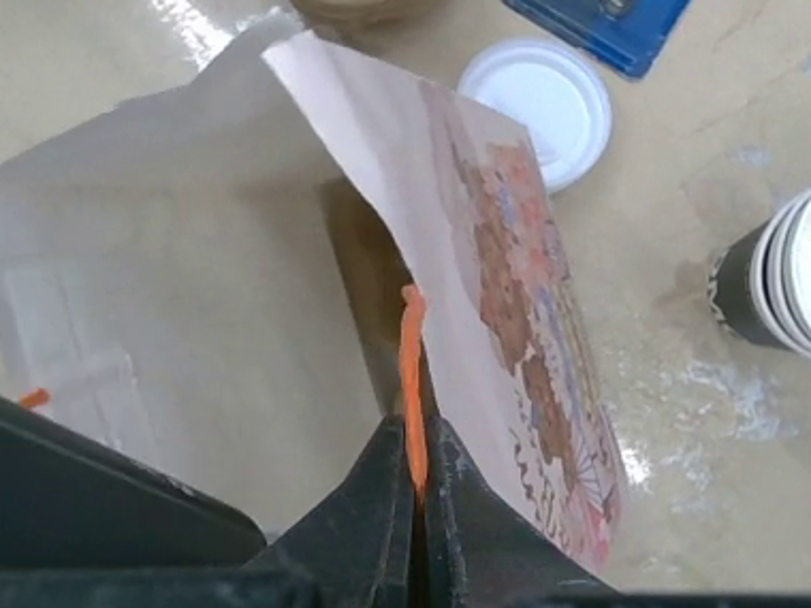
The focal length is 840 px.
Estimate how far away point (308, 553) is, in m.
0.085
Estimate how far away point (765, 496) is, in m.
0.507
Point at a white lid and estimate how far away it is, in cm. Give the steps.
Position in the image: (536, 84)
Opposite edges: (496, 45), (596, 157)
Size in the image = sqrt((596 - 496)^2 + (157 - 45)^2) = 150 px
Real size ≈ 8.9 cm
Depth = focal length * real size / size in the image = 840 * 8.9 / 150 = 49.8 cm
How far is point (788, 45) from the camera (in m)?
0.520
